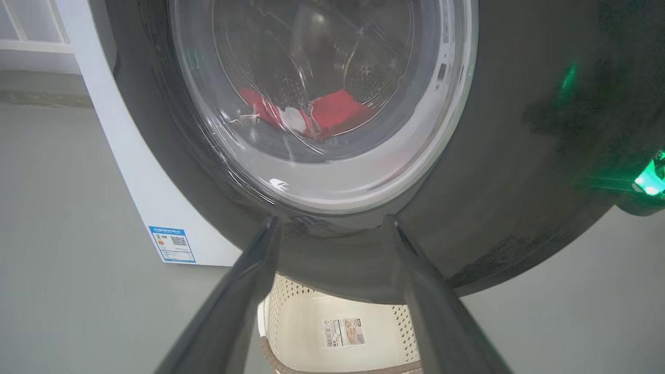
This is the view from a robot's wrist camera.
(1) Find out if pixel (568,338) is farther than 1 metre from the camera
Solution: No.
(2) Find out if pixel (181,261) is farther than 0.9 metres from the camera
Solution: No.
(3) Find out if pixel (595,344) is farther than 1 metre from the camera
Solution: No.
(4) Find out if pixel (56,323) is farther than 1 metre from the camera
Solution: No.
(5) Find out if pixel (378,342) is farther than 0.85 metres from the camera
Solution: No.
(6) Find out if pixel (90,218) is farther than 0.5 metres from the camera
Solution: Yes.
